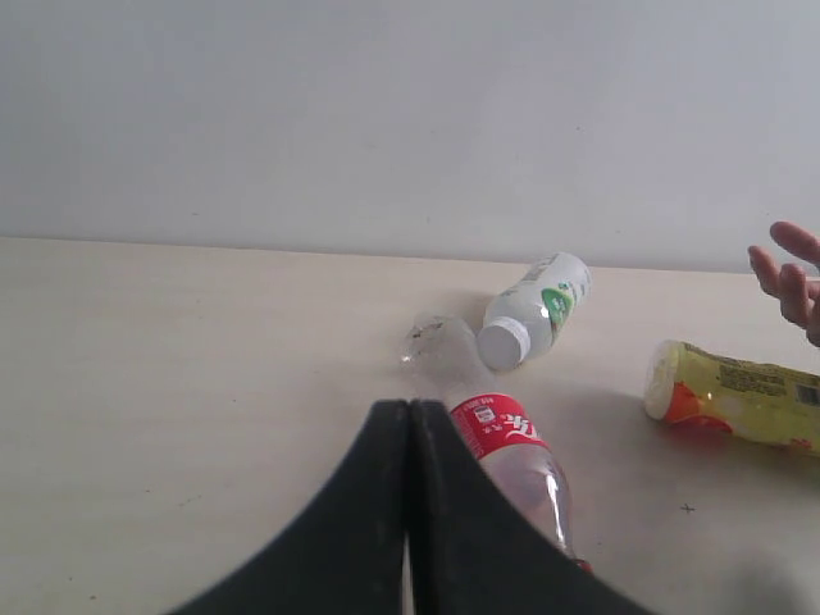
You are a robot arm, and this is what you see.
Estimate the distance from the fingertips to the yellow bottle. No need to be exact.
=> about 43 centimeters
